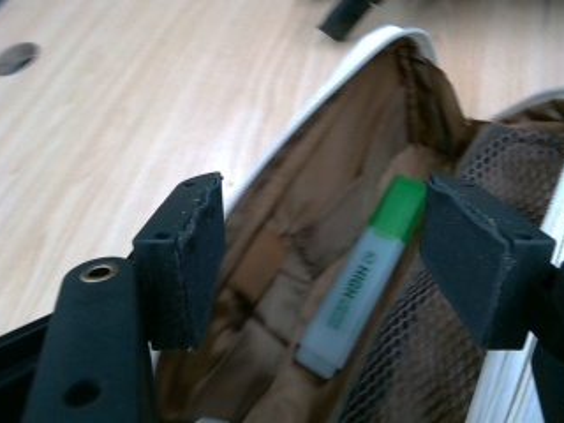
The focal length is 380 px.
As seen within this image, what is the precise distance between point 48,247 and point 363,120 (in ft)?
0.752

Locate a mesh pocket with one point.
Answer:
(423, 346)

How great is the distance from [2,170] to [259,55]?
0.229 metres

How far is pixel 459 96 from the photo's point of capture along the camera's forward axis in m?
0.266

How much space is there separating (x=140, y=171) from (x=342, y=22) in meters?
0.192

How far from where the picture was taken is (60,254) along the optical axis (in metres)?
0.264

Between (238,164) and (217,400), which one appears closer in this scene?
(217,400)

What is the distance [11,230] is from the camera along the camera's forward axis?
0.283m

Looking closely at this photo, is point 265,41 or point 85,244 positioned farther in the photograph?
point 265,41

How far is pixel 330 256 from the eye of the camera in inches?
7.68

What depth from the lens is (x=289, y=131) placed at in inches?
5.37

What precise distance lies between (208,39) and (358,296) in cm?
27.4

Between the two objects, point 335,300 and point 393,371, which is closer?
point 393,371

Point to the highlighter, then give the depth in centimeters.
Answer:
[362, 277], 19.6 centimeters

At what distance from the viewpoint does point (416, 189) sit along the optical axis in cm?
21.3

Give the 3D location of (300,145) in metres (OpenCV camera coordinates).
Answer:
(0.007, -0.025, 0.145)

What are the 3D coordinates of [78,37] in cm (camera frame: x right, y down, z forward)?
(-20.3, -17.3, 38.8)

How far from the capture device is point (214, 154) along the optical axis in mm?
282

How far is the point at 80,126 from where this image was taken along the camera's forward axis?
0.324 metres
